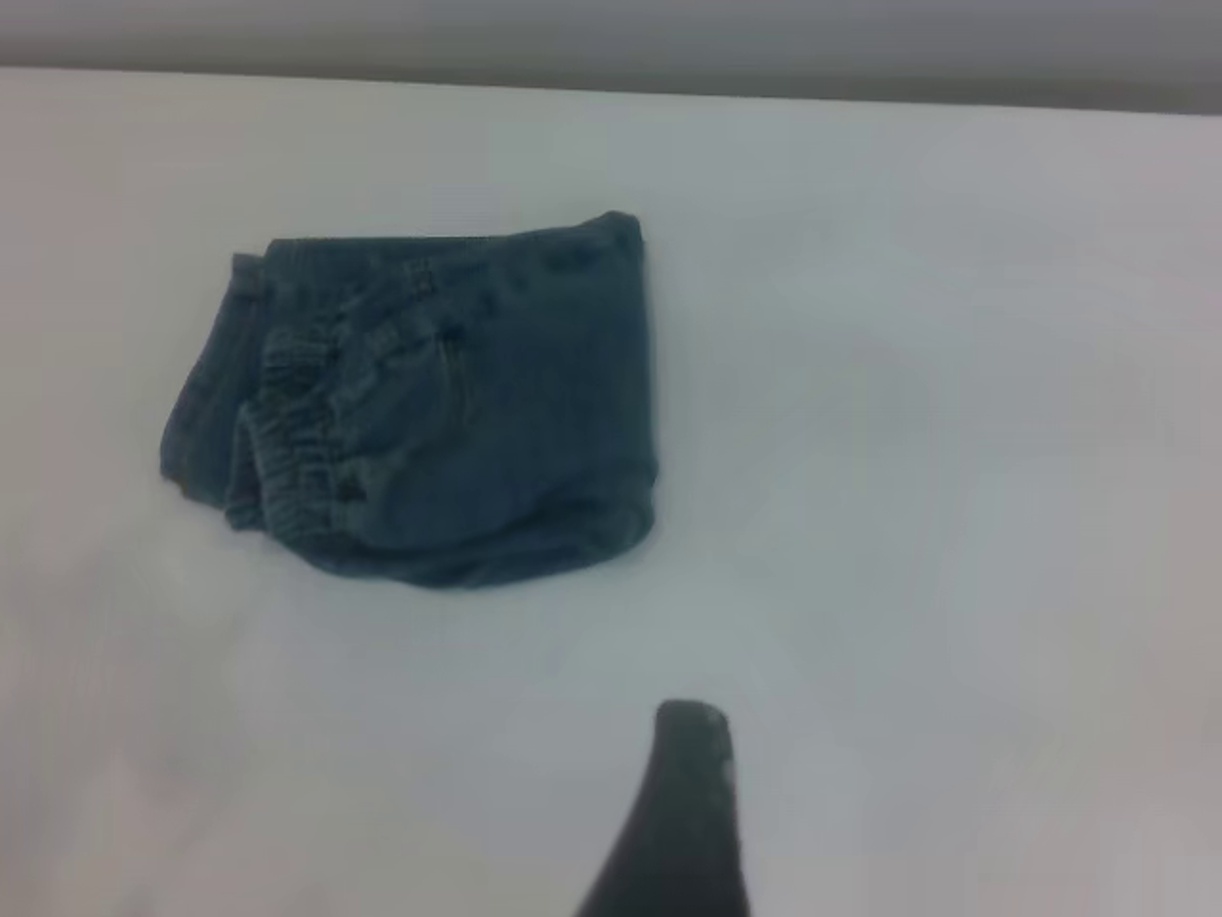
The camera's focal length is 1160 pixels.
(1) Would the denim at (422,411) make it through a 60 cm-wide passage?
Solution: yep
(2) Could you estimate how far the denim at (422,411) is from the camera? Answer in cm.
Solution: 64.7
